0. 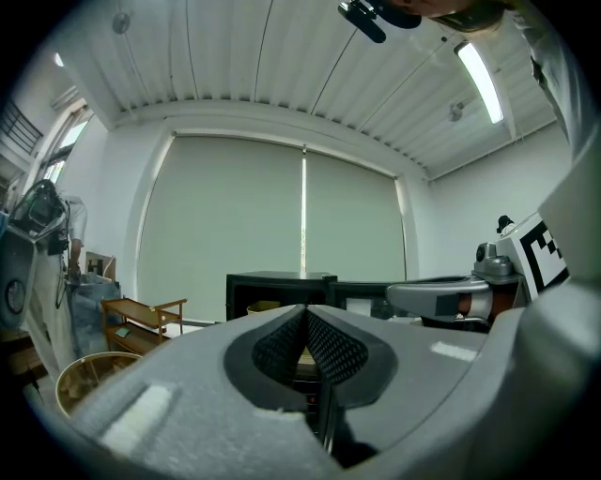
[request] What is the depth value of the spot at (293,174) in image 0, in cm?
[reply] 158
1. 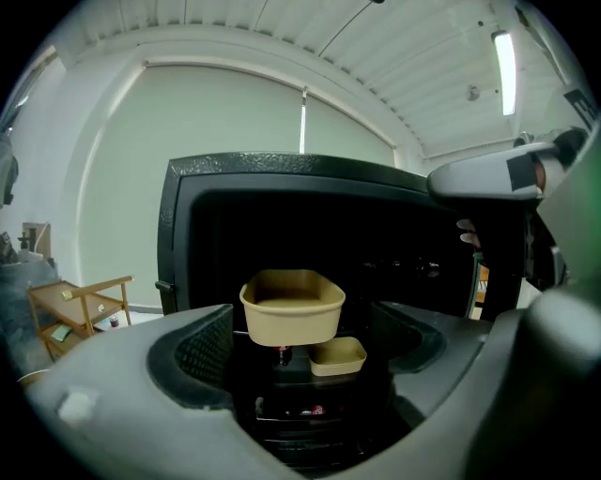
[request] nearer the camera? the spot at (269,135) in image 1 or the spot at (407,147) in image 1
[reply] spot at (269,135) in image 1
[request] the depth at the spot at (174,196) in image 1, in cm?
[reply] 9
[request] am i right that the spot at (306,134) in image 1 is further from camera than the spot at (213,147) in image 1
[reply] yes
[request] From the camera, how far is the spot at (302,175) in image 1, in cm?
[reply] 10
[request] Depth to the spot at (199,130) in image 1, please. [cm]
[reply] 73
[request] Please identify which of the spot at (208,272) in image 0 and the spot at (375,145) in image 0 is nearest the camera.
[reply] spot at (208,272) in image 0
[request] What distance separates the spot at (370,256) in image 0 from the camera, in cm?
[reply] 176
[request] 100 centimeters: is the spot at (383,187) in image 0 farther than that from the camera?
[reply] yes
